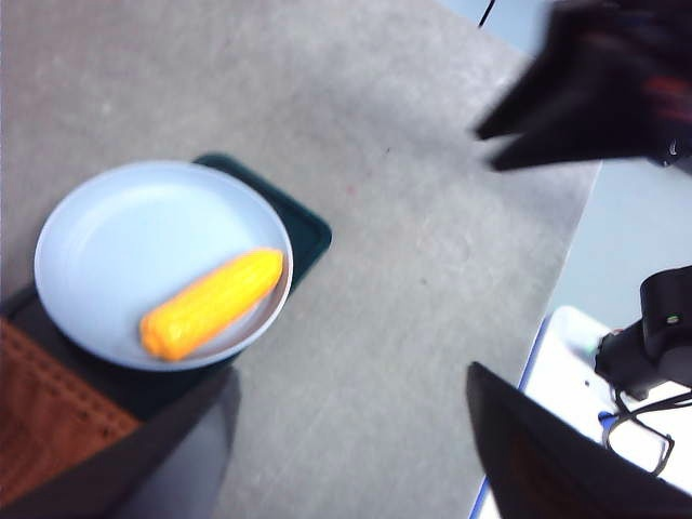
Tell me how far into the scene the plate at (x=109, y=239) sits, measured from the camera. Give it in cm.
Its depth is about 43.6 centimeters.
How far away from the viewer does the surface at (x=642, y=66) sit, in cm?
It's 19.1 centimeters away.
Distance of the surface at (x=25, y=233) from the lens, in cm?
The depth is 42.6 centimeters.
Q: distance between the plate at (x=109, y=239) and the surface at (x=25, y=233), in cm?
Around 6.9 centimeters.
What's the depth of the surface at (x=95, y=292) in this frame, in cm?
It's 40.6 centimeters away.
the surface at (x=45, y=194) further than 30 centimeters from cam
yes
